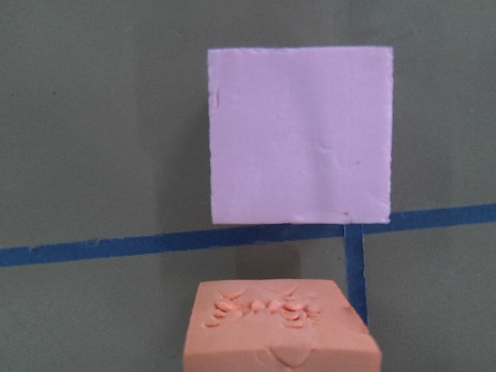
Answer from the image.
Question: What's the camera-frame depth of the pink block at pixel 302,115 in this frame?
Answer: I'd say 121mm.

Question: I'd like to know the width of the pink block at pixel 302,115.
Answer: Best guess: 61mm.

